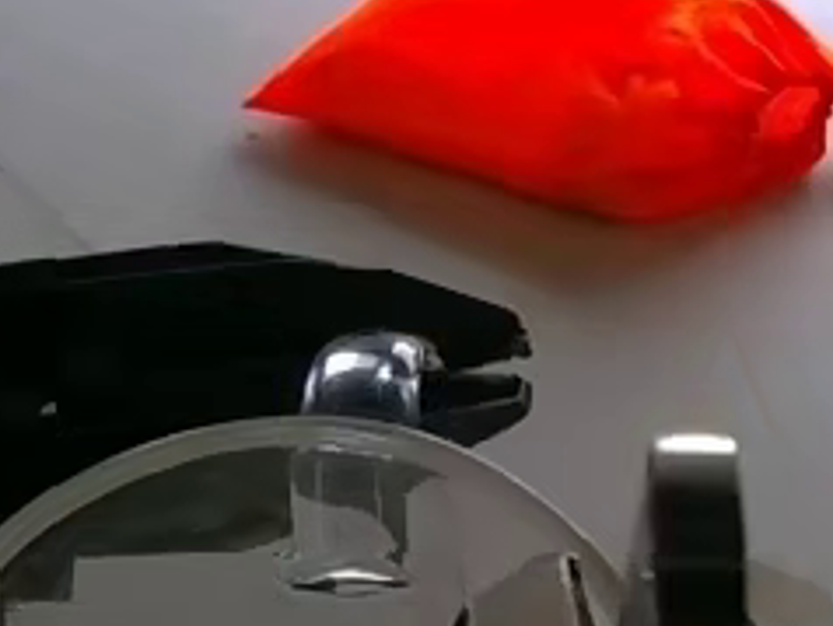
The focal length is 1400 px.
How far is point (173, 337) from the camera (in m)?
0.171
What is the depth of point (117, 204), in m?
0.464
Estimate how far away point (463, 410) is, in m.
0.171
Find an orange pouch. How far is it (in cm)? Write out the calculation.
Position in the image: (631, 96)
Edge pixels: (350, 14), (823, 140)
Apparent size = sqrt((823 - 350)^2 + (140 - 14)^2) = 489 px
Actual size: about 17.0 cm
Depth = focal length * actual size / apparent size = 1400 * 17.0 / 489 = 48.7 cm
